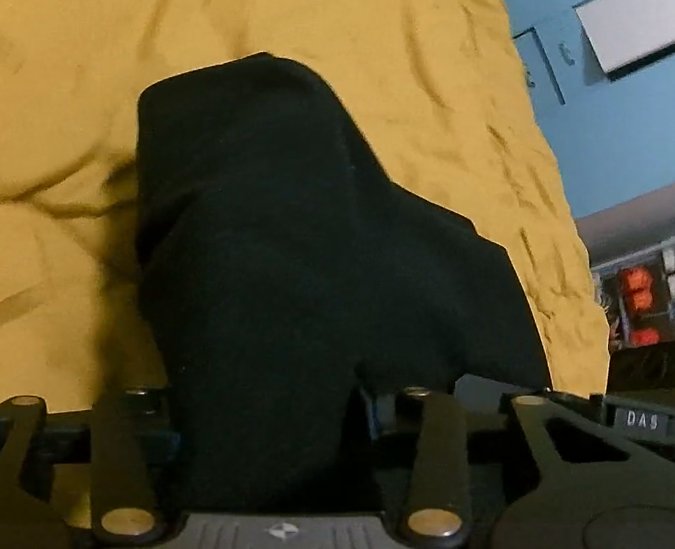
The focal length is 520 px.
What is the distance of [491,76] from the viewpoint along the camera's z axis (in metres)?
0.655

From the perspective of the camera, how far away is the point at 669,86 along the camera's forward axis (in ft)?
4.557

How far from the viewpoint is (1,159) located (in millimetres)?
145

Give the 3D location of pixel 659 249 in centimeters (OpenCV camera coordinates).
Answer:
(115.0, -7.7, 161.1)

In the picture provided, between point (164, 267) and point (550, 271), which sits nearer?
point (164, 267)

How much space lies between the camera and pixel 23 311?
0.140 m

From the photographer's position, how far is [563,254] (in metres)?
0.612

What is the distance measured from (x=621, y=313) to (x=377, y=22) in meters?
1.624

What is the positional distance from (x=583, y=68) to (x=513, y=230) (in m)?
1.520

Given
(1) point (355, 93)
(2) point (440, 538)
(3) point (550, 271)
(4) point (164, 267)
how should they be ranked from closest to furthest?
(2) point (440, 538) → (4) point (164, 267) → (1) point (355, 93) → (3) point (550, 271)

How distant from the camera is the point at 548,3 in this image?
1805 mm

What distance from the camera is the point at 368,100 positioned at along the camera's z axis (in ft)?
1.161

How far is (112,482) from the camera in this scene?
6.8cm

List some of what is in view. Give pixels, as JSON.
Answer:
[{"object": "black pants", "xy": [315, 255]}]

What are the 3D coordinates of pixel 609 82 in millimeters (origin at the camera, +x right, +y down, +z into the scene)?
(961, -645, 1558)

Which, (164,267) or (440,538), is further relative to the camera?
(164,267)

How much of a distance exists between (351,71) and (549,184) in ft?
1.445

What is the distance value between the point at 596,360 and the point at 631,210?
114.8cm
